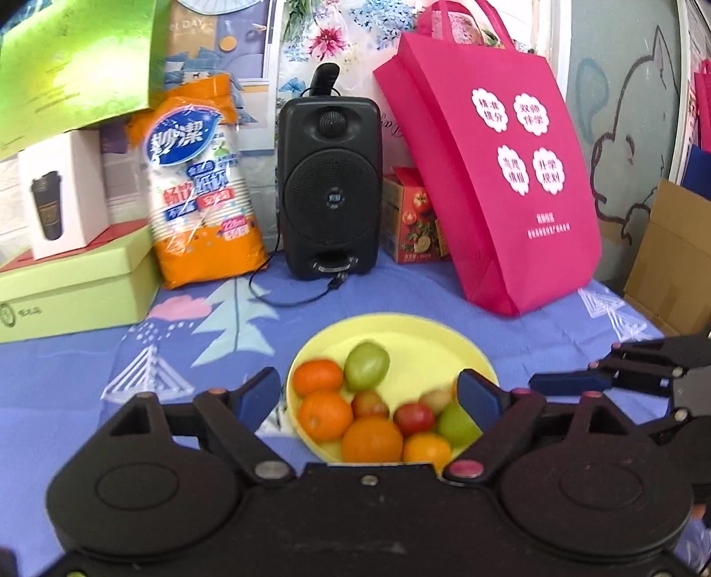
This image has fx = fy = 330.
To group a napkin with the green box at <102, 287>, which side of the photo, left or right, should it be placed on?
left
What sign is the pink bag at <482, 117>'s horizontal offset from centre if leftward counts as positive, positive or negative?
negative
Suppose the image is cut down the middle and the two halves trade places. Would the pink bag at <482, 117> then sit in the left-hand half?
yes
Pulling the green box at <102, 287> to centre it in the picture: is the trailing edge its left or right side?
left
